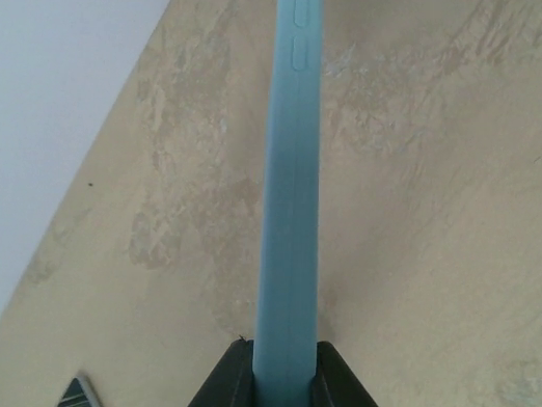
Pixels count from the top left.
The counter at column 442, row 177 is at a depth of 27cm.
The spot at pixel column 72, row 145 lies at roughly 51cm from the camera.
The camera sees the spot at pixel column 290, row 293 at a depth of 8cm.
Checking the spot at pixel column 485, row 358 against the spot at pixel column 140, row 386, the one with less depth is the spot at pixel column 485, row 358.
The camera is separated from the spot at pixel column 405, row 399 by 26cm.
Taking depth into account, the spot at pixel column 72, row 145 and the counter at column 442, row 177 are 44cm apart.
Measured from the camera, the farther of the spot at pixel column 491, row 252 and the spot at pixel column 381, row 81 is the spot at pixel column 381, row 81.
